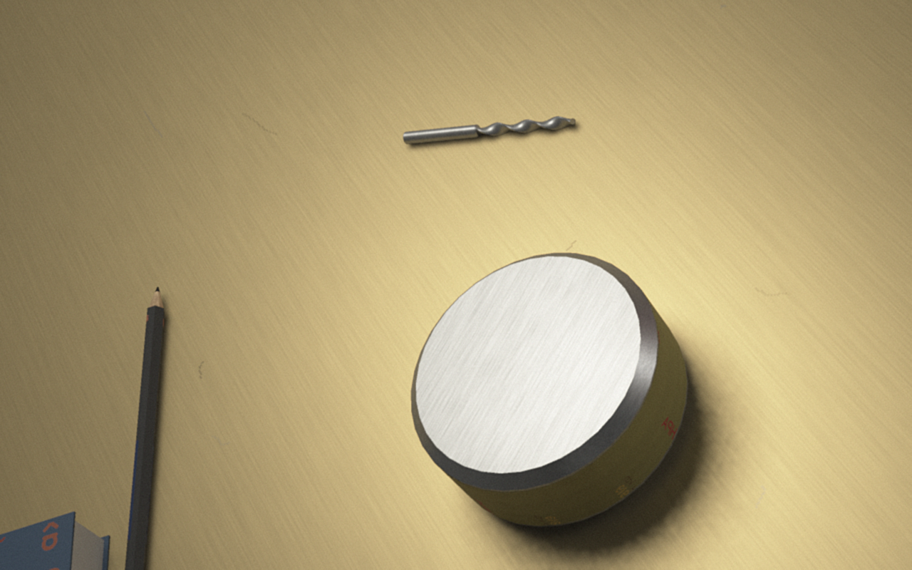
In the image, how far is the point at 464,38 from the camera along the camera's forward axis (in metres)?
0.69

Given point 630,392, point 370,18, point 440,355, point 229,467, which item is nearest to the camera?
point 630,392

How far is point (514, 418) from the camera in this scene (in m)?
0.54

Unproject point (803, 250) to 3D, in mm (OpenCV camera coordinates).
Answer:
(112, -11, 566)

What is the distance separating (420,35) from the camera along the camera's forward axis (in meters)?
0.70

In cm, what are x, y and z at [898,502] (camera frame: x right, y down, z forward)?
(12.8, 6.3, 50.6)

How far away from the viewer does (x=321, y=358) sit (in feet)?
2.09

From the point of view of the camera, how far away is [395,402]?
610mm

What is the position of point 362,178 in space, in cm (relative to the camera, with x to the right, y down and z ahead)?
(-3.6, -4.1, 67.5)

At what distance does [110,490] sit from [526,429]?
0.627 feet

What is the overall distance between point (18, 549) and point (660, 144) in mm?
270

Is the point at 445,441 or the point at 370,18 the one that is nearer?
the point at 445,441

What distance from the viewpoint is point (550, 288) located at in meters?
0.56

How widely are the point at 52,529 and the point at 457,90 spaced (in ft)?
0.73

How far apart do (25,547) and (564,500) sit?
0.21 meters

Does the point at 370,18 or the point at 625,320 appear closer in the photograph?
the point at 625,320

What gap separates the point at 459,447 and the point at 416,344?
0.08m

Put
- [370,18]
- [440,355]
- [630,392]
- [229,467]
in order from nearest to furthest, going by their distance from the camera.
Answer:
[630,392] → [440,355] → [229,467] → [370,18]

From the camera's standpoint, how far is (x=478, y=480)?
1.758 ft

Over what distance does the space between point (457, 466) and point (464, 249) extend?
4.52 inches

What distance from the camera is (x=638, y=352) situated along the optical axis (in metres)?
0.53

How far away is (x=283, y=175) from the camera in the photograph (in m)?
0.70
